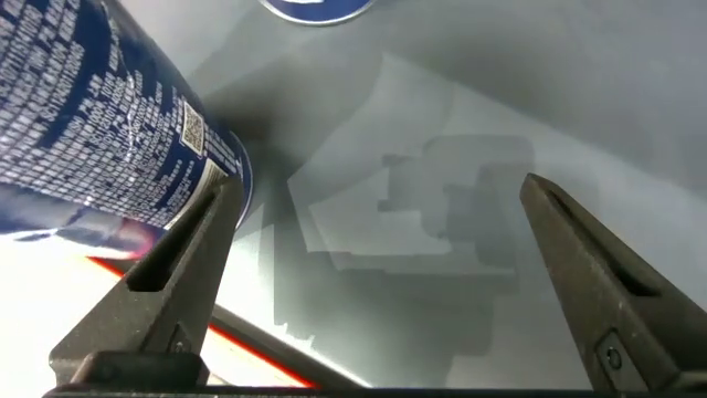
Input: What's the 3D distance the surface at column 414, row 241 to the surface at column 528, row 252?
[A] 5.0 centimeters
[B] 2.3 centimeters
Output: [A] 5.0 centimeters
Input: How far does the camera sit from the surface at column 528, row 252?
[A] 9.3 centimeters
[B] 16.3 centimeters
Output: [B] 16.3 centimeters
Input: What's the depth to the surface at column 540, row 96?
[A] 18.2 centimeters
[B] 36.8 centimeters
Output: [A] 18.2 centimeters
Input: What depth does the camera see the surface at column 55, row 293 at?
[A] 16.5 centimeters
[B] 11.5 centimeters
Output: [A] 16.5 centimeters
Input: From the viewpoint of this shot, is the surface at column 414, row 241 under 10 centimeters away?
[A] Yes
[B] No
Output: [B] No
Input: So is the surface at column 93, row 95 further from the camera than 19 centimeters, would you say?
[A] No
[B] Yes
Output: [A] No
Input: What is the distance between the camera and the surface at column 132, row 369?
[A] 9.7 centimeters
[B] 14.9 centimeters
[C] 6.4 centimeters
Output: [C] 6.4 centimeters
